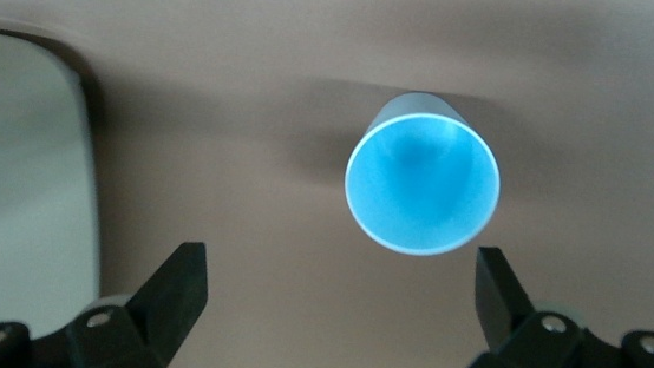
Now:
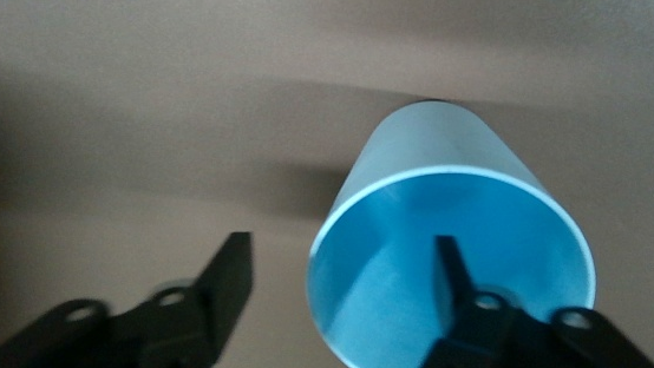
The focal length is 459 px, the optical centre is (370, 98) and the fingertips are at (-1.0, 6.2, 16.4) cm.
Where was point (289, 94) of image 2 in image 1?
[325, 88]
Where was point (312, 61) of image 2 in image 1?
[340, 67]
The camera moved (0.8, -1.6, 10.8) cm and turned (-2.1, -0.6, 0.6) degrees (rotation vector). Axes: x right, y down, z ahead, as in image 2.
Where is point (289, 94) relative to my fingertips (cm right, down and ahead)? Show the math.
Match in image 1: (325, 88)
Lens distortion: small
Corrected for the turn = (325, 88) rotated by (2.1, 0.6, -0.6) degrees = (330, 72)
Shift in x = 330 - 289 = 41 px
Pixels from centre = 330 - 370 = -40 px
Depth = (focal length * move right - pixels from centre * move ahead) / shift = (459 * 0.8 - (-40) * 10.8) / 41 = (367.2 - (-432)) / 41 = 799.2 / 41 = 19.5 cm
Right of the camera = (x - centre x) * depth / focal length = (289 - 370) * 19.5 / 459 = -3.4 cm
Down from the camera = (y - centre y) * depth / focal length = (94 - 98) * 19.5 / 459 = -0.2 cm
From the fingertips = (right, down, depth) - fingertips = (-3.4, -0.2, 19.5) - (-1.0, 6.2, 16.4) = (-2.4, -6.4, 3.1) cm
Would the fingertips close on that exact spot? no
